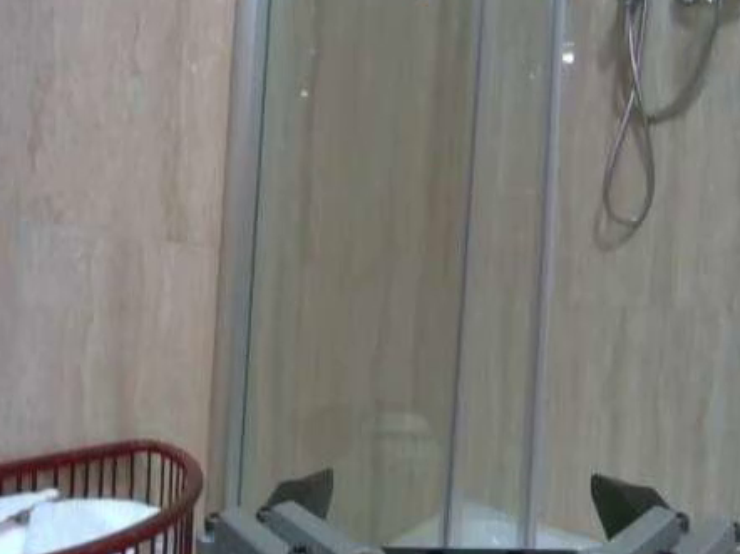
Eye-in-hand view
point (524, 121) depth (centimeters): 61.2
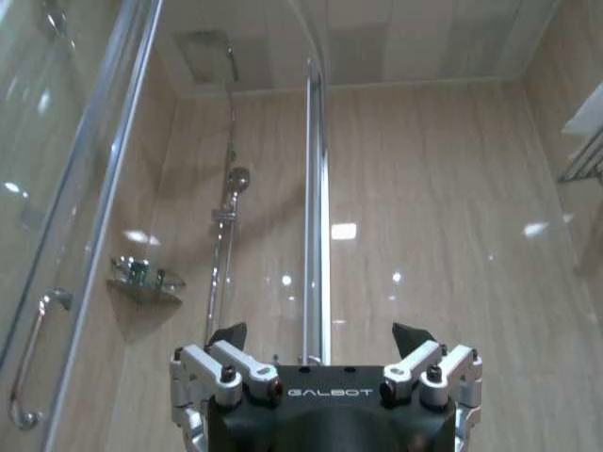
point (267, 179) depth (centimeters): 150.9
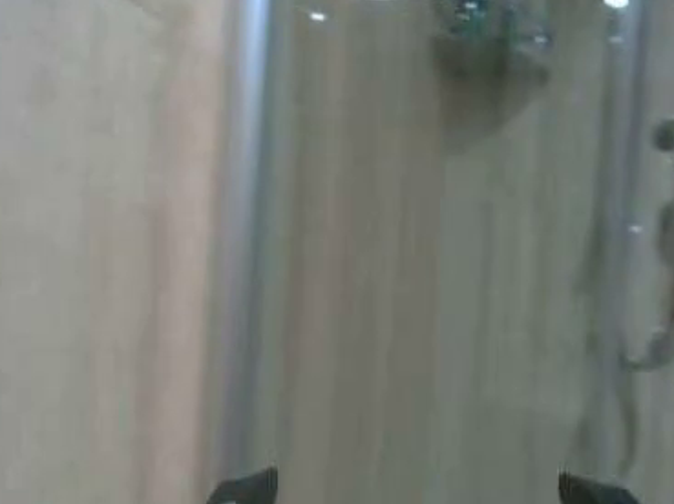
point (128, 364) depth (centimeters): 51.4
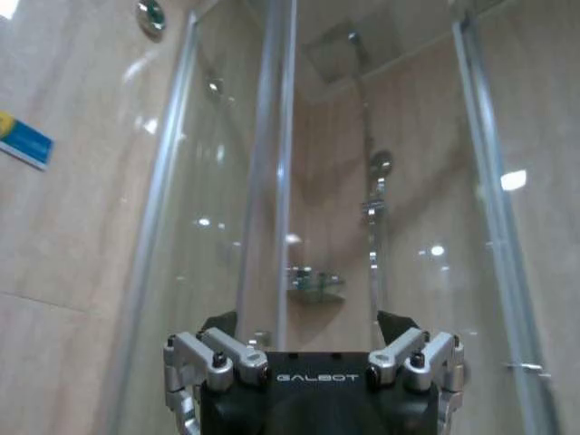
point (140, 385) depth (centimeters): 71.0
